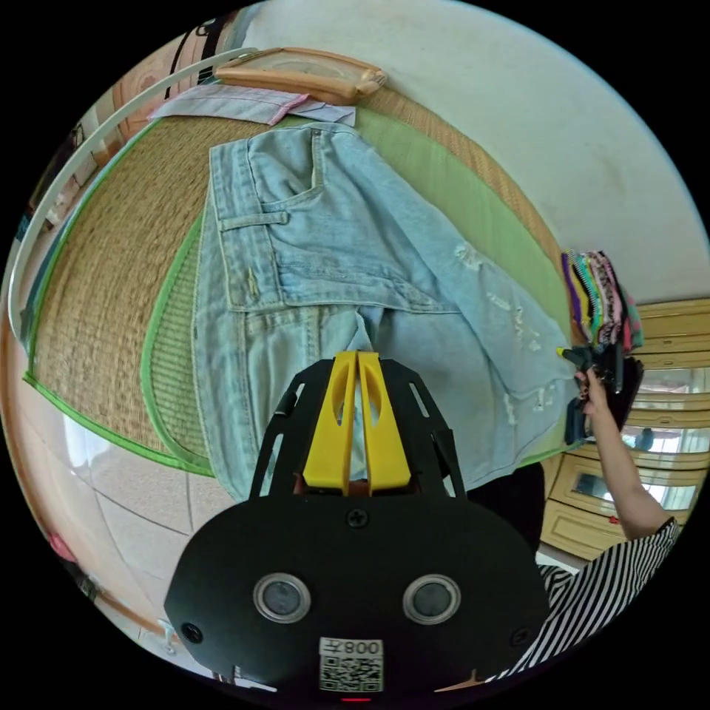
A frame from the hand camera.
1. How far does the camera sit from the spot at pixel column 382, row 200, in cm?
Approximately 24.6 centimeters
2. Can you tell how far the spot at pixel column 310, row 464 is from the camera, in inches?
Approximately 2.6 inches
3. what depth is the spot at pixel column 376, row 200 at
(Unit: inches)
Approximately 9.7 inches
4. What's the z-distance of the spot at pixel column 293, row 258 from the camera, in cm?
Approximately 21.0 centimeters
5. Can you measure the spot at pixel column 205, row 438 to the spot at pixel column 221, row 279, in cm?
Approximately 16.9 centimeters
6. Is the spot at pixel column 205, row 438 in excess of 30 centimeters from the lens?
No
